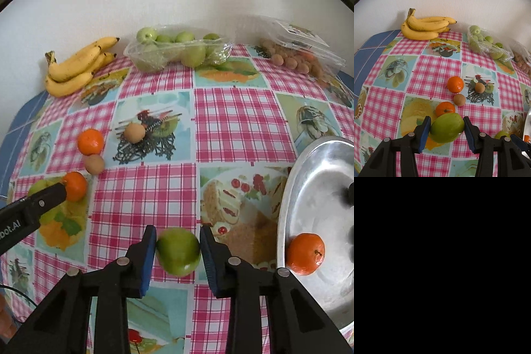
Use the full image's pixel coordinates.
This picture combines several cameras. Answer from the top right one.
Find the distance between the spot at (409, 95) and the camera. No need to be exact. Maybe 0.19 m.
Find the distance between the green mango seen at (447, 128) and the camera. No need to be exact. Maybe 0.09 m.
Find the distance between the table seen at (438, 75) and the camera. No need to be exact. Maybe 0.22 m.
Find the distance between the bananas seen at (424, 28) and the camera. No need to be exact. Maybe 0.25 m.
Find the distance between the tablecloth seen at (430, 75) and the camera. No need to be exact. Maybe 0.22 m.
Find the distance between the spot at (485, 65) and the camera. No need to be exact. Maybe 0.24 m.
